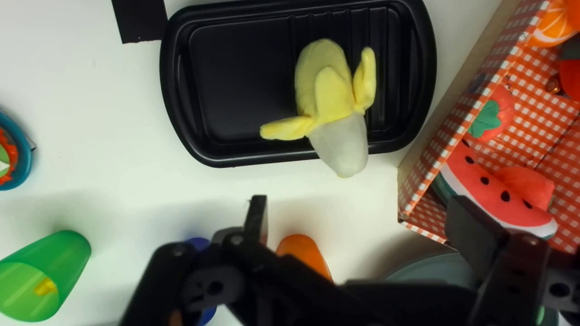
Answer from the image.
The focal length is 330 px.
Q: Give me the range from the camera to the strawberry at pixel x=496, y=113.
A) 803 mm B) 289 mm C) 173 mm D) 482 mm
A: B
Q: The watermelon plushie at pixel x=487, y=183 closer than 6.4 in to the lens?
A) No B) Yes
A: A
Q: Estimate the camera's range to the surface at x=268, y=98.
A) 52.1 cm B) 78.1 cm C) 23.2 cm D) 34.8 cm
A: D
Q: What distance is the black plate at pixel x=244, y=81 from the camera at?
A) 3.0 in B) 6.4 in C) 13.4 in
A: C
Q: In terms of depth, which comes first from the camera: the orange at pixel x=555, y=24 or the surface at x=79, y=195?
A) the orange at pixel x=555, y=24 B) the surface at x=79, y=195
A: A
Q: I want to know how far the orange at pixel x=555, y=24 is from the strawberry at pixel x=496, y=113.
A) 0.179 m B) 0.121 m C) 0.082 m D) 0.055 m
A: C
